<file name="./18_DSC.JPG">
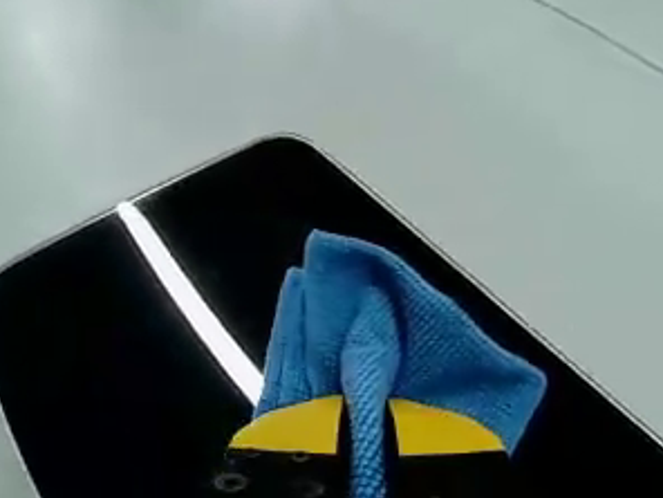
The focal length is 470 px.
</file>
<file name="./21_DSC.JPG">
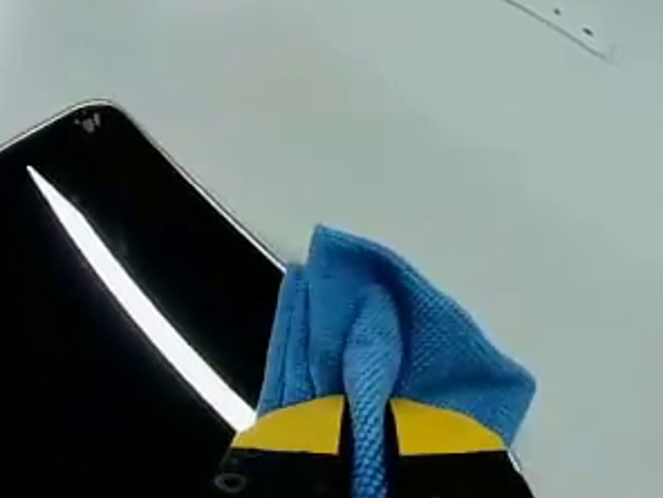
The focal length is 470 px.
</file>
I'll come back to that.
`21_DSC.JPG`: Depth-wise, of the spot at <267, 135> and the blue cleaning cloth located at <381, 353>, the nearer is the blue cleaning cloth located at <381, 353>.
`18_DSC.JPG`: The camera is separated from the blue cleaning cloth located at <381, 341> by 0.123 meters.
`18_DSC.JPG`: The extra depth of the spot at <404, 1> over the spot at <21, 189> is 0.151 meters.
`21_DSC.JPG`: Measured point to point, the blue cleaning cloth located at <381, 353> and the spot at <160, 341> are 0.066 meters apart.
